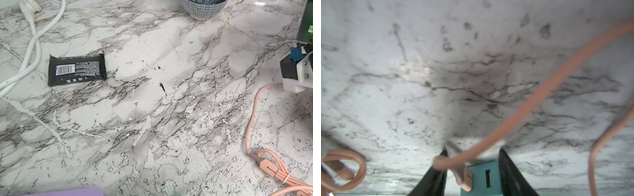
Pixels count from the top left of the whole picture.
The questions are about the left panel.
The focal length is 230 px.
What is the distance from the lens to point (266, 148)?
0.295 meters

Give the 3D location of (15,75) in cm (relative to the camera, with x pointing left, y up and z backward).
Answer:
(19.0, 2.9, -36.0)

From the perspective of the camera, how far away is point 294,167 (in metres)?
0.279

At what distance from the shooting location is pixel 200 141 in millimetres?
308

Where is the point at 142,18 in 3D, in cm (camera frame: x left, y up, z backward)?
(2.3, 14.5, -45.1)

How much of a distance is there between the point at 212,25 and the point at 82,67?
0.251 meters

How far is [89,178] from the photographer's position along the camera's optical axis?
0.954ft

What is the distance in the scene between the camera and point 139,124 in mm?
325

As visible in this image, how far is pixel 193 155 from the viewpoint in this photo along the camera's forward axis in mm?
297

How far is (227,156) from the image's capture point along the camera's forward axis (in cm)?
29.4

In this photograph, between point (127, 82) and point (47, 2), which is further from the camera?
point (47, 2)

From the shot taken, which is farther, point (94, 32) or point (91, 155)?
point (94, 32)

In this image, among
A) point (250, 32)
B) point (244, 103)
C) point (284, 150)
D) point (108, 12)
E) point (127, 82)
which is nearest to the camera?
point (284, 150)

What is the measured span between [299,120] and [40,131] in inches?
14.54

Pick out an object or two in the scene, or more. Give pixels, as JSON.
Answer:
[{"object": "pink cable", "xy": [284, 174]}]

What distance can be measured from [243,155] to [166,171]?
107 millimetres

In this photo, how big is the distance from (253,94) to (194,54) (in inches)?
4.89

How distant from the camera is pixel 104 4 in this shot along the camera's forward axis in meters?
0.474
